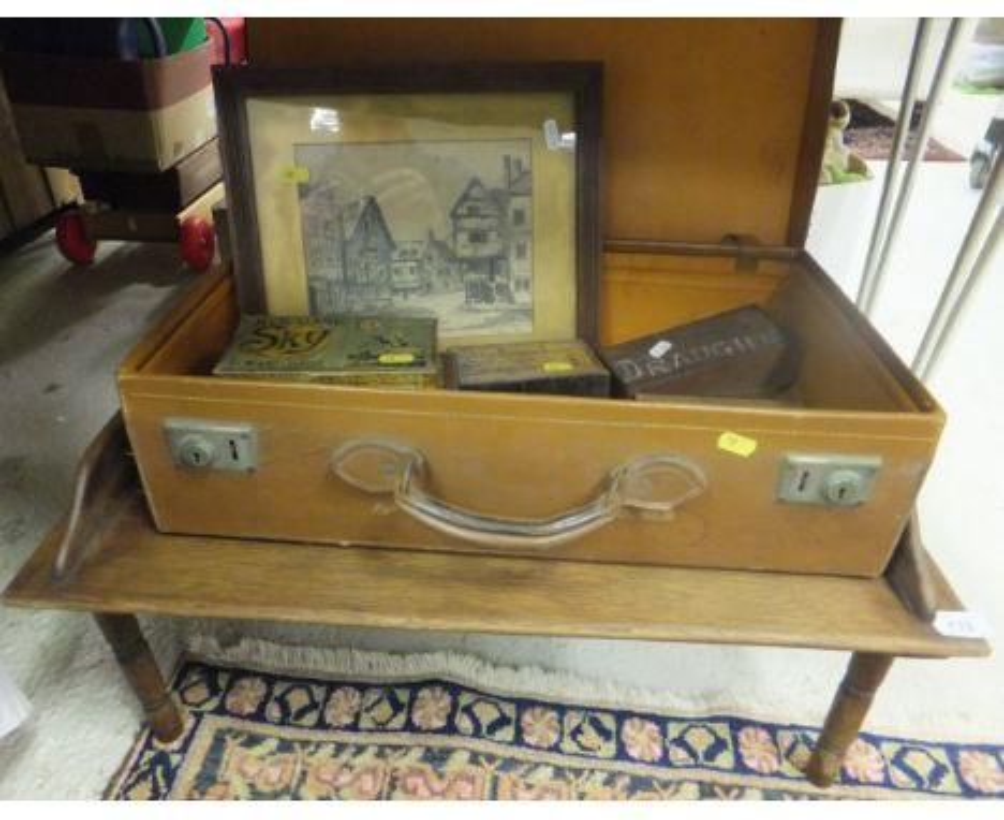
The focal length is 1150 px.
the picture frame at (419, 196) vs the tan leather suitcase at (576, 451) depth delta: 0.190m.
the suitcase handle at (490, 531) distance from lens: 0.843m.
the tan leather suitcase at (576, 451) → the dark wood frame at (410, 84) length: 0.376m.
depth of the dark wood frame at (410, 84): 1.009m.
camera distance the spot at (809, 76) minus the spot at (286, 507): 0.139m.
